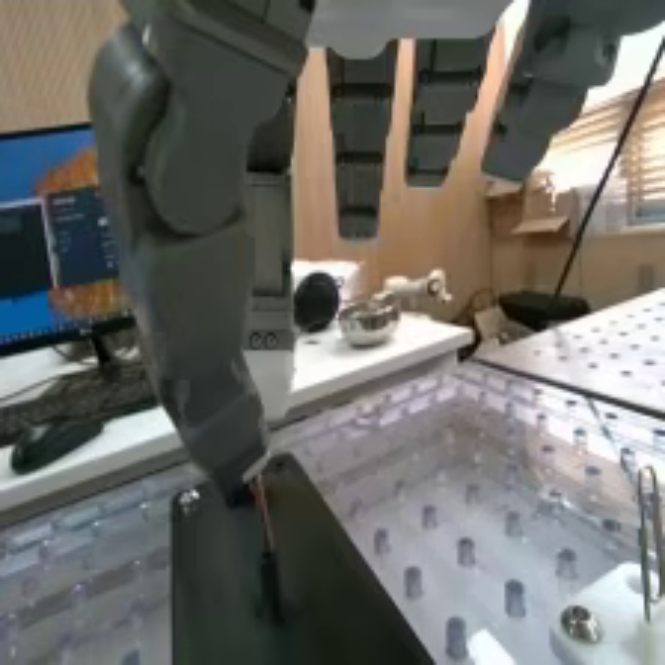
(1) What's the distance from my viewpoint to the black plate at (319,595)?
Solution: 141 millimeters
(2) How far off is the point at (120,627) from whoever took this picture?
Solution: 157 millimeters
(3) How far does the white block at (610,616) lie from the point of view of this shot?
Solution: 114 millimeters
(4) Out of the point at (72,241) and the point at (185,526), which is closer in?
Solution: The point at (185,526)
